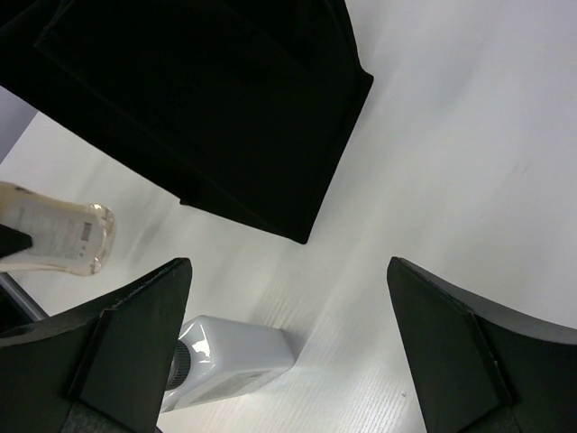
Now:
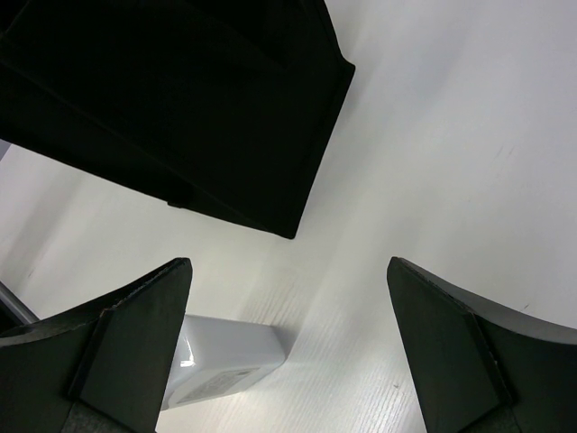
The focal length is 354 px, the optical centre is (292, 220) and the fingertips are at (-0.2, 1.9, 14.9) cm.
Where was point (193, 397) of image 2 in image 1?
[206, 397]
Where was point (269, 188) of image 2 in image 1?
[286, 192]
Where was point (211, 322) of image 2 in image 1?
[228, 324]
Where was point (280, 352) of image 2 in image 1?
[289, 355]
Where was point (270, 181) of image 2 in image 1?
[287, 185]
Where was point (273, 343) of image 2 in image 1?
[283, 346]
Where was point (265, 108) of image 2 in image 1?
[288, 114]
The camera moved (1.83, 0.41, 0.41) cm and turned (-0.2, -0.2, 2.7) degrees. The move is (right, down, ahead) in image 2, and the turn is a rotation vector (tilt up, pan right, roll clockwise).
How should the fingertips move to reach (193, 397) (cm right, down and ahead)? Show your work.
Match in image 1: (206, 397)
Lens distortion: small
Corrected for the turn = (206, 397) rotated by (0.2, 0.2, -2.7) degrees = (216, 399)
Shift in x = 216 - 193 = 23 px
Pixels from centre = 216 - 292 = -76 px
Depth = (focal length * move right - pixels from centre * move ahead) / shift = (354 * 1.83 - (-76) * 0.41) / 23 = (647.82 - (-31.16)) / 23 = 678.98 / 23 = 29.5 cm
Right of the camera: about -8.3 cm
Down from the camera: about 14.9 cm
From the fingertips = (right, down, depth) - fingertips = (-8.3, 14.9, 29.5) - (-0.2, 1.9, 14.9) = (-8.1, 13.0, 14.6) cm
Between the fingers? no
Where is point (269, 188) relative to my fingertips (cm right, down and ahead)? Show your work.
Match in image 1: (286, 192)
Lens distortion: small
Corrected for the turn = (286, 192) rotated by (0.2, 0.2, -2.7) degrees = (286, 191)
Shift in x = 286 - 269 = 17 px
Pixels from centre = 286 - 292 = -6 px
Depth = (focal length * move right - pixels from centre * move ahead) / shift = (354 * 1.83 - (-6) * 0.41) / 17 = (647.82 - (-2.46)) / 17 = 650.28 / 17 = 38.3 cm
Right of the camera = (x - centre x) * depth / focal length = (269 - 292) * 38.3 / 354 = -2.5 cm
Down from the camera = (y - centre y) * depth / focal length = (188 - 220) * 38.3 / 354 = -3.5 cm
From the fingertips = (right, down, depth) - fingertips = (-2.5, -3.5, 38.3) - (-0.2, 1.9, 14.9) = (-2.3, -5.4, 23.4) cm
Between the fingers? no
